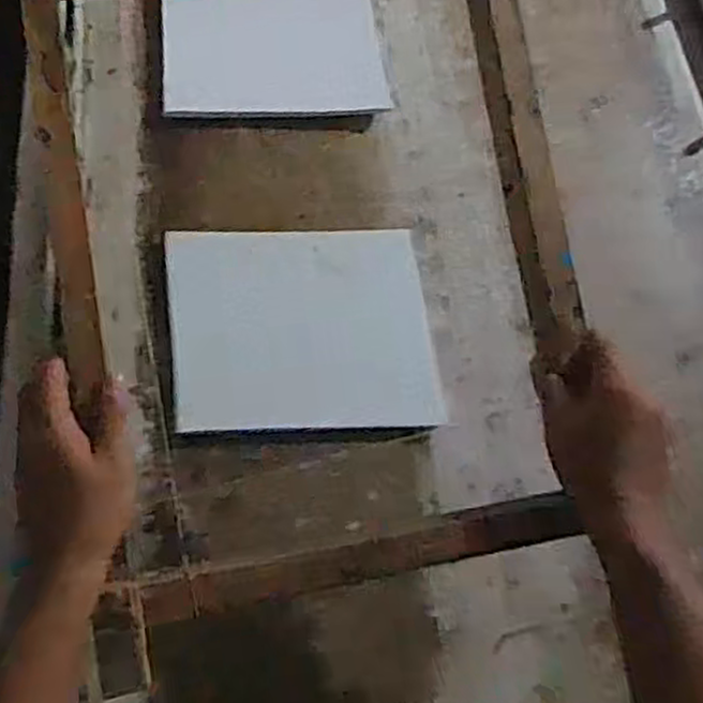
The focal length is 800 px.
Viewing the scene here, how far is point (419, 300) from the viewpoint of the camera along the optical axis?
2.877 feet

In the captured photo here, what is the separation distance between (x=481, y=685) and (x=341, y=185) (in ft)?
1.699

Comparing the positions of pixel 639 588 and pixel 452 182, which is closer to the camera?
pixel 639 588

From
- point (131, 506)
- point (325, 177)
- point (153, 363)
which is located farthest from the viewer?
point (325, 177)

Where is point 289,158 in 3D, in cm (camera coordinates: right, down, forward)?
(-7.5, -23.0, 92.4)

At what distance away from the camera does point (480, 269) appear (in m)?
0.908

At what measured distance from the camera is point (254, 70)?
95.1 cm

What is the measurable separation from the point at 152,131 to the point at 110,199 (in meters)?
0.107

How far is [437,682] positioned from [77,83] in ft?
2.403

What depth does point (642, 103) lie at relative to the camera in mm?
1019

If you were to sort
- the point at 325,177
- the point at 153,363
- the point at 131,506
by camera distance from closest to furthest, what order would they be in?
1. the point at 131,506
2. the point at 153,363
3. the point at 325,177

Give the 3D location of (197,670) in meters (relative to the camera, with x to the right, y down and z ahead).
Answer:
(-0.133, 0.262, 0.705)

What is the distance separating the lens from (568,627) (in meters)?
0.785

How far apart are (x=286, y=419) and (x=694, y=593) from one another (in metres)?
0.384

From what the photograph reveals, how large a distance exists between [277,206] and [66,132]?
0.365m

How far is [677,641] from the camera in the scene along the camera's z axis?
22.36 inches

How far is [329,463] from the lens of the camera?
0.805m

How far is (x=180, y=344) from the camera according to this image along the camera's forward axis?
81.8cm

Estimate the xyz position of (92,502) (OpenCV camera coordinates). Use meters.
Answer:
(-0.169, 0.095, 0.523)

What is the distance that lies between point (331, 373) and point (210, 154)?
0.966 ft

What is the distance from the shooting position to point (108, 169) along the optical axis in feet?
2.846

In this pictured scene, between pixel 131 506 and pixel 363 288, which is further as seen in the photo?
pixel 363 288
